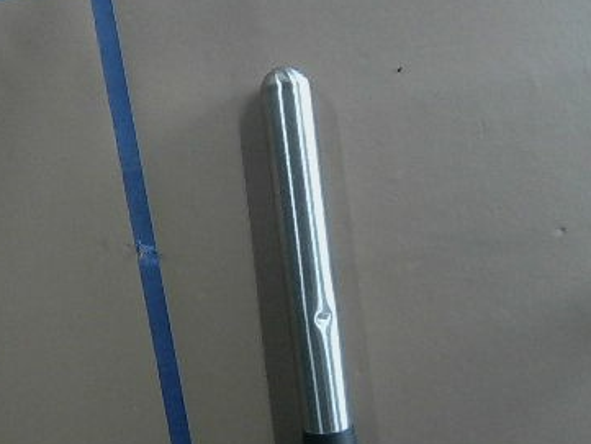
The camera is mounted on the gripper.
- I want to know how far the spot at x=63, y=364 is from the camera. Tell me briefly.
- Measured from the camera, the spot at x=63, y=364 is 36.5 cm away.
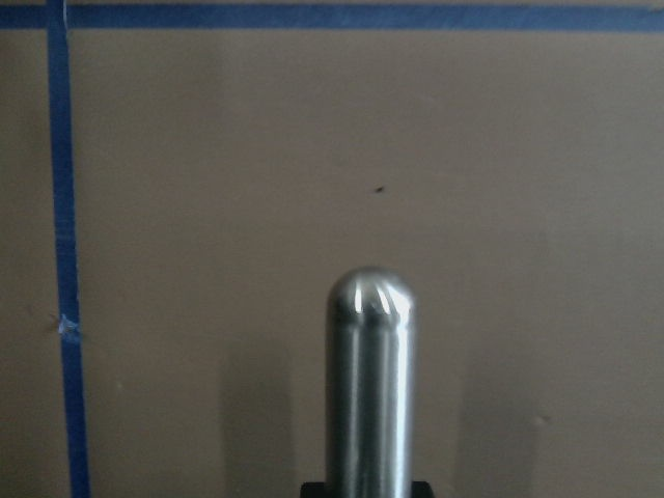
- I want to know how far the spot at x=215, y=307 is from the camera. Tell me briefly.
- Measured from the camera, the spot at x=215, y=307 is 20.5 cm away.
